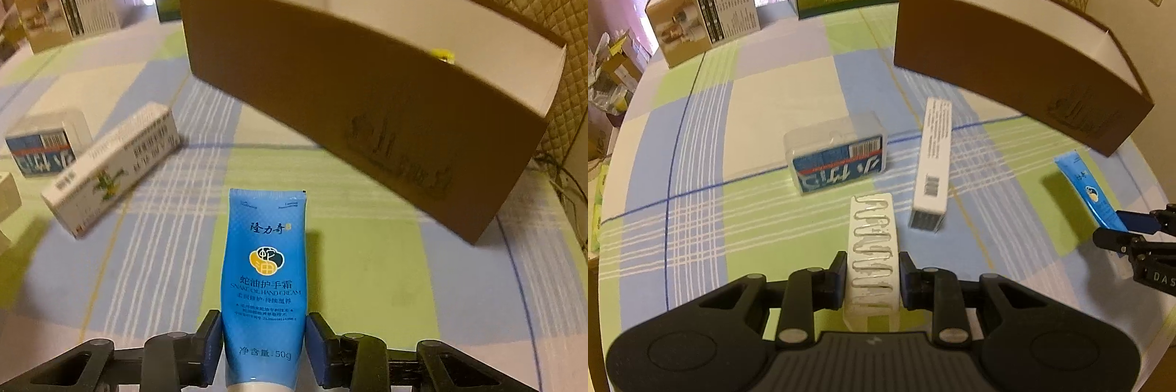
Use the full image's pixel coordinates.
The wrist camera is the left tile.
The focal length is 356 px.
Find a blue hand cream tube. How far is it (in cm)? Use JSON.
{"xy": [265, 272], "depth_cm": 15.4}
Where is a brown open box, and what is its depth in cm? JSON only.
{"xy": [360, 105], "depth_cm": 23.4}
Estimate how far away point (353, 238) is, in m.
0.241
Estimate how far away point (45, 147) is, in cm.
26.8
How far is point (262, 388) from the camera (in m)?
0.123
